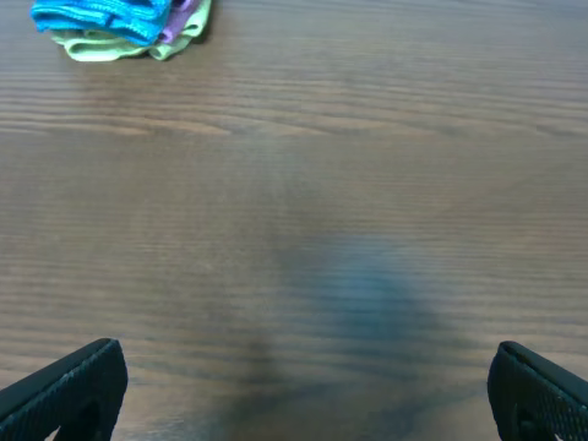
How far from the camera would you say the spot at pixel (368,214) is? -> It's 26.0 centimetres away.
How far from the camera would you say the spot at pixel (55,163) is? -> It's 28.8 centimetres away.
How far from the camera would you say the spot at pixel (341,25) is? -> It's 40.6 centimetres away.
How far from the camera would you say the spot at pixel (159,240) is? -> It's 24.9 centimetres away.
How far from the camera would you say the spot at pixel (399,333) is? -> It's 21.3 centimetres away.
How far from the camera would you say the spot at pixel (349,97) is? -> It's 33.4 centimetres away.
